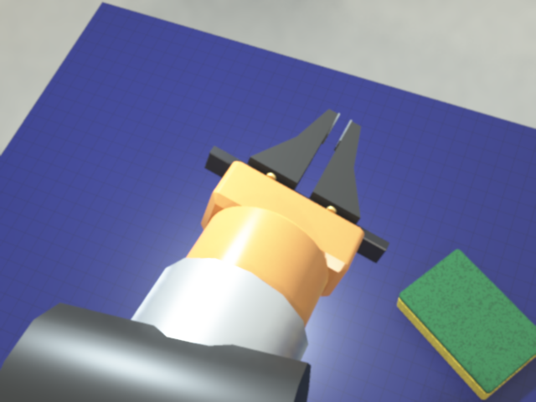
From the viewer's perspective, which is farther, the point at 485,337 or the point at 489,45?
the point at 489,45

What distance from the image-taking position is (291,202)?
0.37 meters

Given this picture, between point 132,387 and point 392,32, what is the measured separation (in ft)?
4.76

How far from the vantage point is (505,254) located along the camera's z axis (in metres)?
0.63

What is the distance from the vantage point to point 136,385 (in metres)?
0.26

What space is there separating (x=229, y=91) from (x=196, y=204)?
4.85 inches

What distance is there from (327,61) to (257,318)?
1337 millimetres

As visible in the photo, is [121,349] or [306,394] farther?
[306,394]

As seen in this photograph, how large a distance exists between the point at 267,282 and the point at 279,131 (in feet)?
1.28

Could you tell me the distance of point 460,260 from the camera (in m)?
0.60

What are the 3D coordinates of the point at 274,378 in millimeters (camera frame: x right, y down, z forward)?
(2, 63, 269)

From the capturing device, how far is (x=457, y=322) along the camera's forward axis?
1.892 ft

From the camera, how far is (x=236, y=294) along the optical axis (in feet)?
1.00

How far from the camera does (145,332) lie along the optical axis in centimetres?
29.0

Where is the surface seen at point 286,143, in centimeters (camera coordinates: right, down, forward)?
(0.9, -3.0, 39.8)

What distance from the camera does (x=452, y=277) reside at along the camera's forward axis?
59.4 cm

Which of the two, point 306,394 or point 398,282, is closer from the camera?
point 306,394
